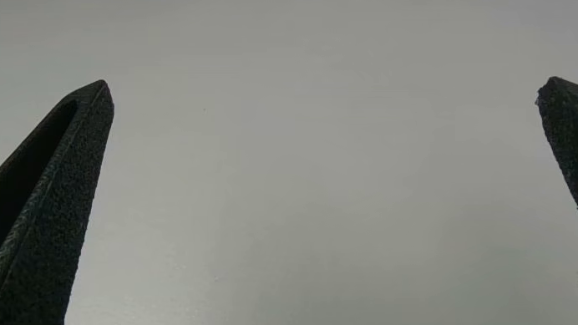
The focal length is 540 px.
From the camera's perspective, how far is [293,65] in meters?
0.354

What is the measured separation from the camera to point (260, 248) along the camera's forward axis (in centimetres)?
25.8

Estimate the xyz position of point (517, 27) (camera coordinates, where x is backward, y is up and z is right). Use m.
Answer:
(-0.380, 0.097, 0.165)

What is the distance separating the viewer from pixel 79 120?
10.5cm

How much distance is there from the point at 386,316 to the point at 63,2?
0.349 metres

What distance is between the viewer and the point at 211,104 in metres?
0.328

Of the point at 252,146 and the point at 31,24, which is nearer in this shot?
the point at 252,146

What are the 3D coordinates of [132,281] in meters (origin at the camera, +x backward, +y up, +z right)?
(-0.248, -0.053, -0.070)

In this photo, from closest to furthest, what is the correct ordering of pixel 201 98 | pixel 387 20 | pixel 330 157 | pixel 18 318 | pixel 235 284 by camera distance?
pixel 18 318, pixel 235 284, pixel 330 157, pixel 201 98, pixel 387 20

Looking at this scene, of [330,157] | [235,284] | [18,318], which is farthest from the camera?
[330,157]

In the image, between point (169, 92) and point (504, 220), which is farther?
point (169, 92)

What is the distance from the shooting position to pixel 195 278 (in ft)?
0.812

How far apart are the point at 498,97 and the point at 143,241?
8.75 inches

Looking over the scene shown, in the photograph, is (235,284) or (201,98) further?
(201,98)

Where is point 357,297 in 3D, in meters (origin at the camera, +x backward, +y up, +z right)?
(-0.240, -0.058, 0.030)

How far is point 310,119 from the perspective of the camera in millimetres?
317

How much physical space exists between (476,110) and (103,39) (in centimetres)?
25.8

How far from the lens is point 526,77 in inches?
13.36

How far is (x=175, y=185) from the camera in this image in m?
0.285

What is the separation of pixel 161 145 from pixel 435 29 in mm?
212

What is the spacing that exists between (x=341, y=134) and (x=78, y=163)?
0.711 ft

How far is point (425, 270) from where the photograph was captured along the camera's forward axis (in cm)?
24.8

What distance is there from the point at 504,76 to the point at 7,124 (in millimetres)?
309
